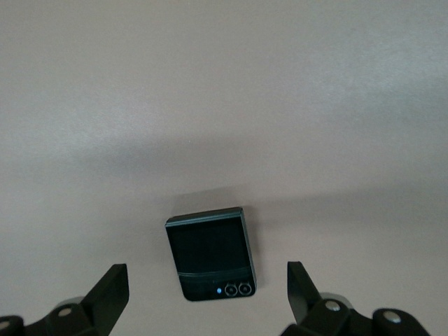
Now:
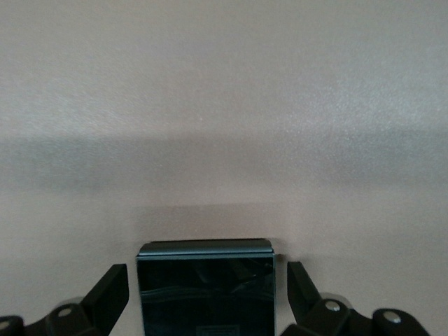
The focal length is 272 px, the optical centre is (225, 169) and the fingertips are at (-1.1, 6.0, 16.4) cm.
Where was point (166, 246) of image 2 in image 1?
[181, 217]
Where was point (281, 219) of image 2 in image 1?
[249, 194]
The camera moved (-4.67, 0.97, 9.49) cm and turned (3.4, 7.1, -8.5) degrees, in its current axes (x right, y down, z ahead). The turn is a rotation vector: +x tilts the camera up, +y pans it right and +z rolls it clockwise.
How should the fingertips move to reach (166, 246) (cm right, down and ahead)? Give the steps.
Match in image 1: (181, 217)
Lens distortion: small
With the camera's turn undone = (181, 217) rotated by (-3.4, -7.1, 8.5) degrees = (137, 226)
Shift in x = 137 − 166 = -29 px
Pixels from centre = 137 − 225 = -88 px
Depth = (focal length × move right − pixels from centre × move ahead) / shift = (272 × (-4.67) − (-88) × 9.49) / (-29) = (-1270.24 − (-835.12)) / (-29) = -435.12 / (-29) = 15.0 cm
Right of the camera = (x − centre x) × depth / focal length = (166 − 225) × 15.0 / 272 = -3.3 cm
Down from the camera = (y − centre y) × depth / focal length = (246 − 169) × 15.0 / 272 = 4.2 cm
From the fingertips = (right, down, depth) − fingertips = (-3.3, 4.2, 15.0) − (-1.1, 6.0, 16.4) = (-2.2, -1.8, -1.4) cm
Between the fingers? no
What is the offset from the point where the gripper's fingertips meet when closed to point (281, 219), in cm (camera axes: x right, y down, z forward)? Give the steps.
Match in image 1: (249, 194)
Lens distortion: small
With the camera's turn undone = (249, 194) rotated by (-3.4, -7.1, 8.5) degrees = (210, 211)
Shift in x = 210 − 281 = -71 px
Pixels from centre = 210 − 225 = -15 px
Depth = (focal length × move right − pixels from centre × move ahead) / shift = (272 × (-4.67) − (-15) × 9.49) / (-71) = (-1270.24 − (-142.35)) / (-71) = -1127.89 / (-71) = 15.9 cm
Right of the camera = (x − centre x) × depth / focal length = (281 − 225) × 15.9 / 272 = 3.3 cm
Down from the camera = (y − centre y) × depth / focal length = (219 − 169) × 15.9 / 272 = 2.9 cm
From the fingertips = (right, down, depth) − fingertips = (3.3, 2.9, 15.9) − (-1.1, 6.0, 16.4) = (4.4, -3.1, -0.5) cm
Between the fingers? no
